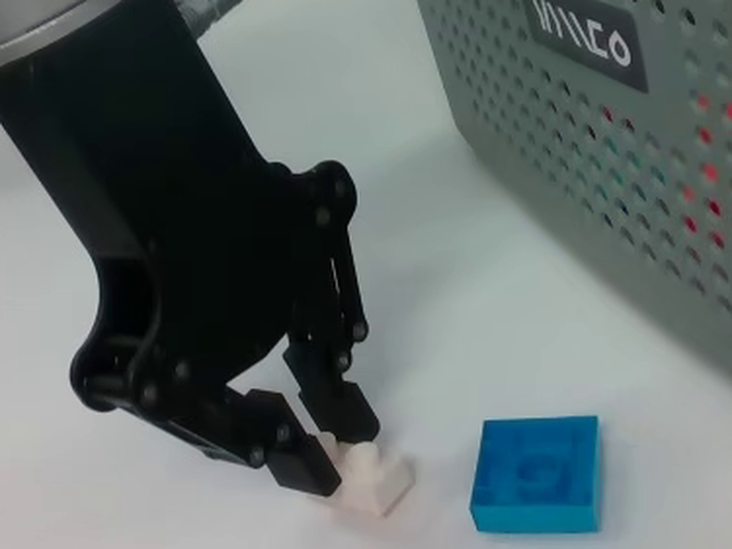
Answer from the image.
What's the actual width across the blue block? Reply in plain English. A gripper closing on the blue block needs an opening of about 3.2 cm.
